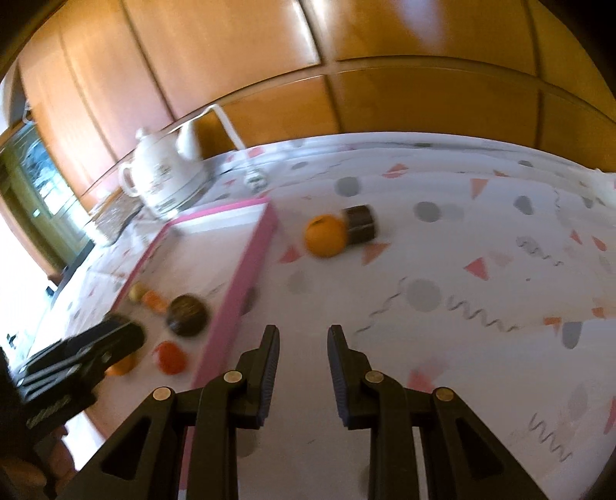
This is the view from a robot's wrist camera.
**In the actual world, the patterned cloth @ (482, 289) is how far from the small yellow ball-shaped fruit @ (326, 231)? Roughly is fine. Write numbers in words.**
fifteen centimetres

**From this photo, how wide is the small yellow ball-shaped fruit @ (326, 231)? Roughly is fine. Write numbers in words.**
four centimetres

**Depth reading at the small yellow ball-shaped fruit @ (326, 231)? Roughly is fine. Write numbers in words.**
twenty-one centimetres

